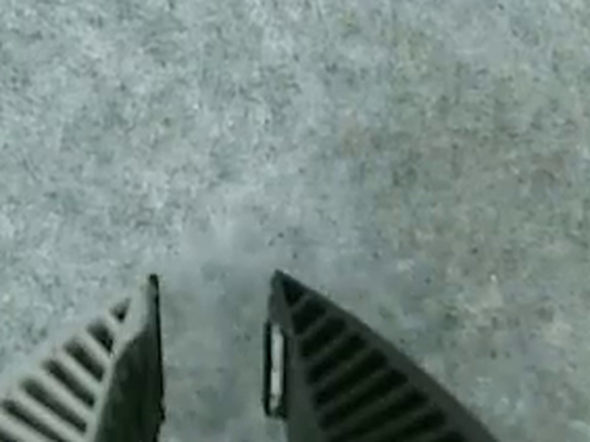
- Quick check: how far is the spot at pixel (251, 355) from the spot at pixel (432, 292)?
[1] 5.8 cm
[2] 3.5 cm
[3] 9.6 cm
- [2] 3.5 cm
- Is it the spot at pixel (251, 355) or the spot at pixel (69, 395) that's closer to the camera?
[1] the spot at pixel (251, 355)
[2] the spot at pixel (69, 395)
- [2] the spot at pixel (69, 395)
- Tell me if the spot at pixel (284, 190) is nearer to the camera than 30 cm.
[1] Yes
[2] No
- [1] Yes
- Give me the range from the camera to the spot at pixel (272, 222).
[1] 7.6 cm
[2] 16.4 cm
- [2] 16.4 cm
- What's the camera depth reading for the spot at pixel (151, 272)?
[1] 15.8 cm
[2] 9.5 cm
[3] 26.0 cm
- [1] 15.8 cm
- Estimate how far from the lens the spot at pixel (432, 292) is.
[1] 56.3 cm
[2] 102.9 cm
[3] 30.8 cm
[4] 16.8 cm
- [4] 16.8 cm
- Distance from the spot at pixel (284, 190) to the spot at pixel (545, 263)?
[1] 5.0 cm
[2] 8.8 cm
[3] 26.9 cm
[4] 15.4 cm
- [1] 5.0 cm
